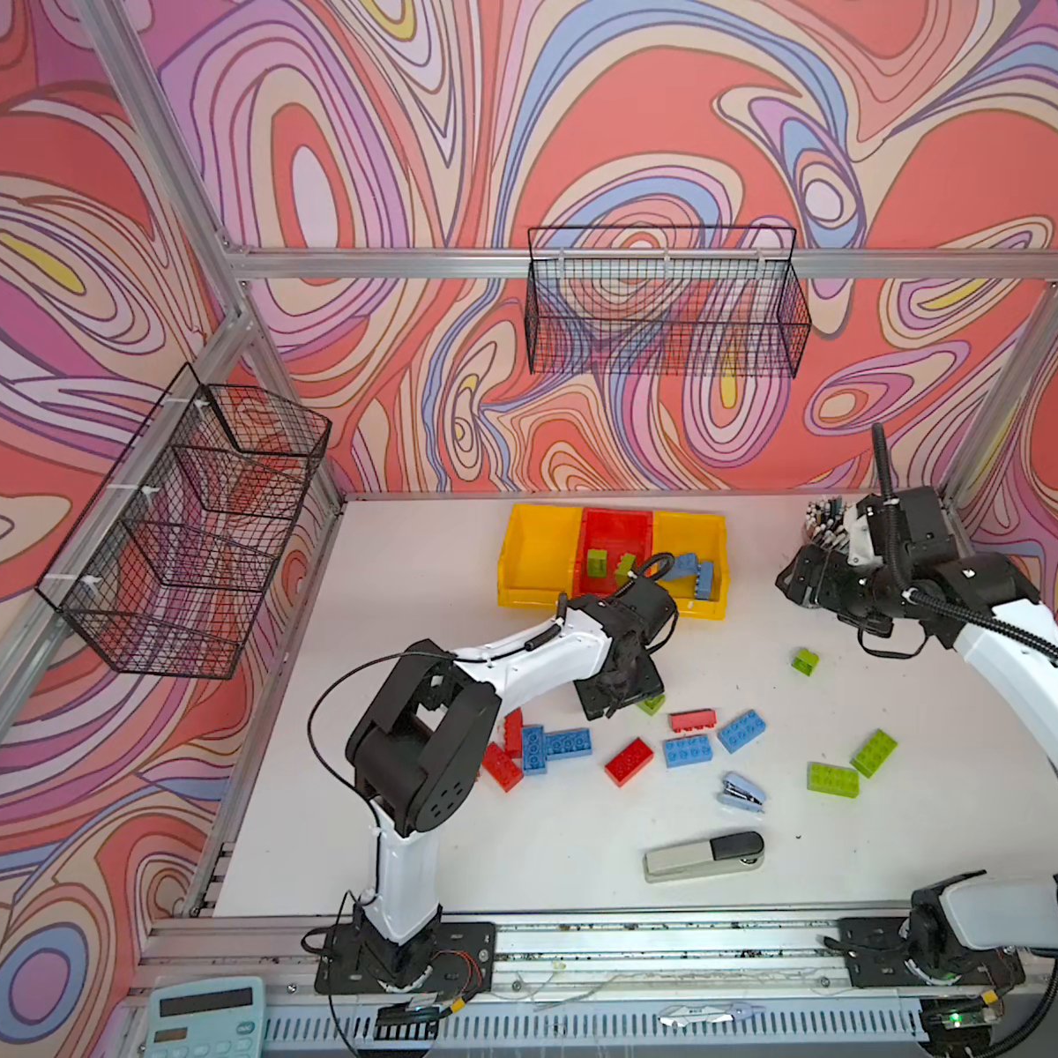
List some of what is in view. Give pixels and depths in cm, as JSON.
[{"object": "green lego brick angled", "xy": [878, 748], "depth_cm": 89.6}, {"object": "green lego brick", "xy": [839, 782], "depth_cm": 86.8}, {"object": "blue lego brick", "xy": [689, 749], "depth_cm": 89.9}, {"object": "red lego brick", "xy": [634, 757], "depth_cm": 89.4}, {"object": "grey black stapler", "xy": [741, 850], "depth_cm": 78.0}, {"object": "red flat lego brick", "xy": [687, 720], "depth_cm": 94.1}]
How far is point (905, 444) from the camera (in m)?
1.21
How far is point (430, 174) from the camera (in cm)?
86.9
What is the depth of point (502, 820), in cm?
86.9
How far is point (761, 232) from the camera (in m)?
0.93
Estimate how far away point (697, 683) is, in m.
0.99
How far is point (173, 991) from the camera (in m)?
0.69
